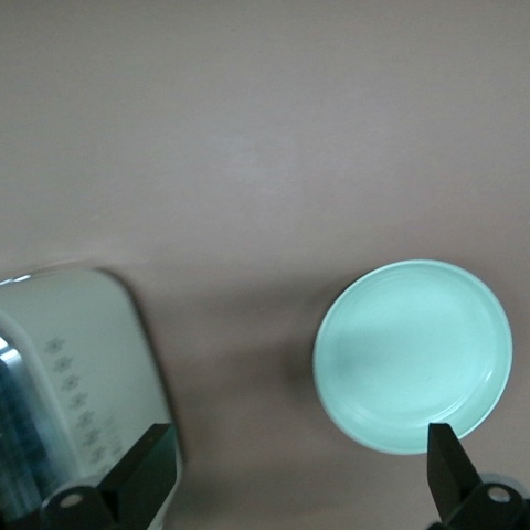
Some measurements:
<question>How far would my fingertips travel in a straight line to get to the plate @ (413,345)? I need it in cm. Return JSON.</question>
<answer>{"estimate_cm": 29.1}</answer>
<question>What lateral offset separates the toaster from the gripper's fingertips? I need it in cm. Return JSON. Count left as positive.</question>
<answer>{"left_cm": 15.9}</answer>
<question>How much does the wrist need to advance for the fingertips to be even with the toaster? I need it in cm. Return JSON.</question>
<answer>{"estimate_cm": 10.7}</answer>
